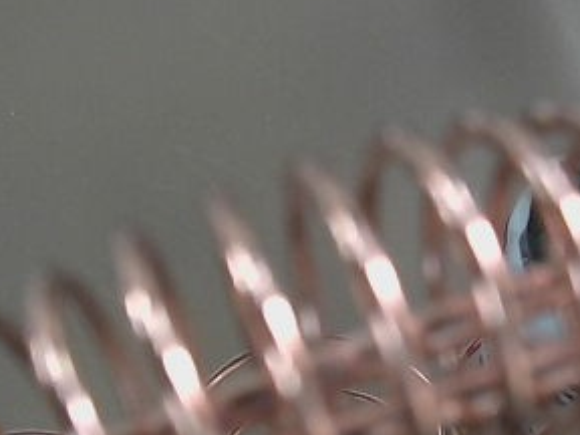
Work out how far the surface at (526, 407) is from the camera's viewpoint.
0.159 m
Can you estimate how far the surface at (530, 105) is from the surface at (526, 407)?
0.302 m
what depth is the surface at (164, 131) at
0.444 m
What's the depth of the surface at (200, 226) in this frame?
0.420 m
Between the surface at (109, 381) and the surface at (385, 206), how far is it?
0.142 m
How far apart, point to point, are the surface at (164, 131) and the surface at (200, 226)?
0.053 m
Work out how far the surface at (385, 206) is from the camera's viewpoint.
0.421 m
